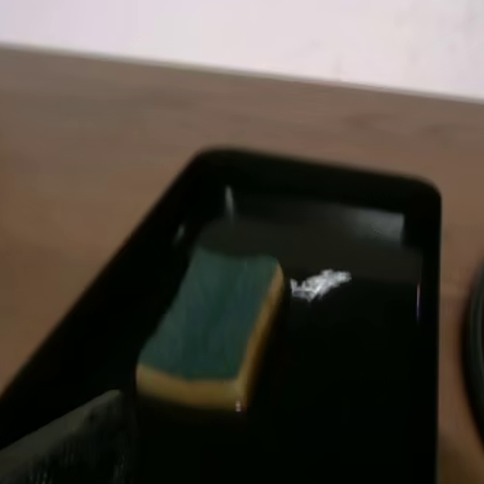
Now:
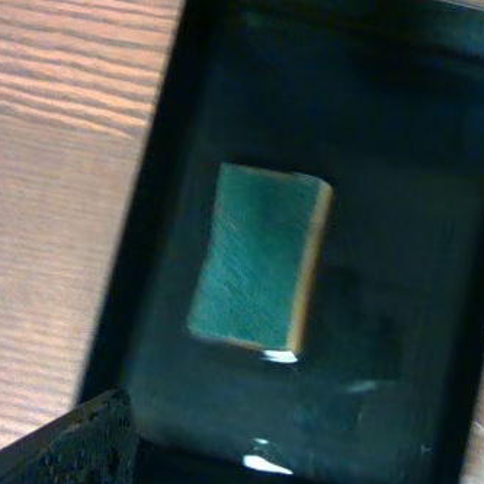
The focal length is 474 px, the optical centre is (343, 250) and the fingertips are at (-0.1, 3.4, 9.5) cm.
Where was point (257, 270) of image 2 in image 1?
[215, 321]
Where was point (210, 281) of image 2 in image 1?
[168, 326]
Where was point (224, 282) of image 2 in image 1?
[181, 329]
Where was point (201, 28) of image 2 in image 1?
[194, 183]
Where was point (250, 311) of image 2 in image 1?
[204, 348]
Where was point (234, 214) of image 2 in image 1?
[201, 280]
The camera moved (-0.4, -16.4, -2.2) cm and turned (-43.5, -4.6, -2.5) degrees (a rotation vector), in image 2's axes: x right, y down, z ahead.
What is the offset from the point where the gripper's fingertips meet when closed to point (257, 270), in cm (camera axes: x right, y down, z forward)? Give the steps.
Match in image 1: (215, 321)
Lens distortion: small
With the camera's turn undone = (215, 321) rotated by (43.5, 4.6, 2.5) degrees = (240, -86)
Shift in y = -86 - 270 = -356 px
Pixels from centre = -86 - 250 = -336 px
Depth = (focal length · move down - pixels from centre · move ahead) / shift = (474 · (-16.4) - (-336) · (-2.2)) / (-356) = (-7773.6 - 739.2) / (-356) = -8512.8 / (-356) = 23.9 cm
Right of the camera = (x - centre x) · depth / focal length = (257 - 343) · 23.9 / 474 = -4.3 cm
Down from the camera = (y - centre y) · depth / focal length = (270 - 250) · 23.9 / 474 = 1.0 cm
From the fingertips = (right, down, depth) - fingertips = (-4.3, 1.0, 23.9) - (-0.1, 3.4, 9.5) = (-4.2, -2.4, 14.4) cm
If I closed now, would that point be between the fingertips? no
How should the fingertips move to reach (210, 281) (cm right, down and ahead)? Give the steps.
Match in image 1: (168, 326)
Lens distortion: small
With the camera's turn undone = (168, 326) rotated by (43.5, 4.6, 2.5) degrees = (187, -80)
Shift in y = -80 - 281 = -361 px
Pixels from centre = -80 - 250 = -330 px
Depth = (focal length · move down - pixels from centre · move ahead) / shift = (474 · (-16.4) - (-330) · (-2.2)) / (-361) = (-7773.6 - 726) / (-361) = -8499.6 / (-361) = 23.5 cm
Right of the camera = (x - centre x) · depth / focal length = (210 - 343) · 23.5 / 474 = -6.6 cm
Down from the camera = (y - centre y) · depth / focal length = (281 - 250) · 23.5 / 474 = 1.5 cm
From the fingertips = (right, down, depth) - fingertips = (-6.6, 1.5, 23.5) - (-0.1, 3.4, 9.5) = (-6.5, -1.9, 14.0) cm
If I closed now, would that point be between the fingertips? no
